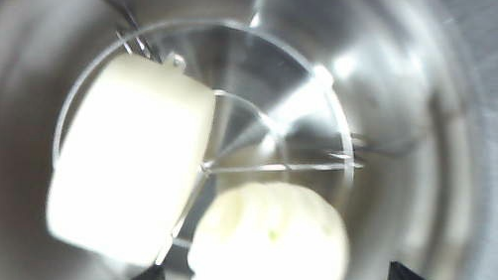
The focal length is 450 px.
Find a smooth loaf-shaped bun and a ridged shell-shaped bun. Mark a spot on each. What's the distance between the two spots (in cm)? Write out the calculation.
Smooth loaf-shaped bun: at (129, 173), depth ≈ 13.2 cm
Ridged shell-shaped bun: at (270, 260), depth ≈ 13.7 cm
Offset in the image plane ≈ 4.9 cm
Depth offset = 13.7 - 13.2 = 0.5 cm
Straight-line distance = √(offset in the image plane² + depth offset²) = √(4.9² + 0.5²) = 4.9 cm
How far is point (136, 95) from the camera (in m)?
0.131
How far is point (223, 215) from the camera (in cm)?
14.5
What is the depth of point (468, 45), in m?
0.245
